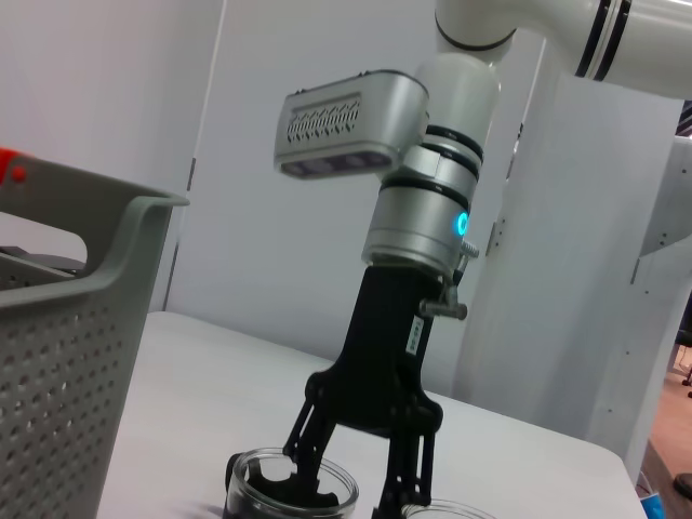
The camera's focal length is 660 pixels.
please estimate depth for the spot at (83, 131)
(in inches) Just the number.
25.4
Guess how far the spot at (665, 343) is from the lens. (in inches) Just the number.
61.2
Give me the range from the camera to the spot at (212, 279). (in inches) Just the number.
34.0
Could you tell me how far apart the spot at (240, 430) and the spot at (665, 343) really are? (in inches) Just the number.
51.9
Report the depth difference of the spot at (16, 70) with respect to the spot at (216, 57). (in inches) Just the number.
-11.6
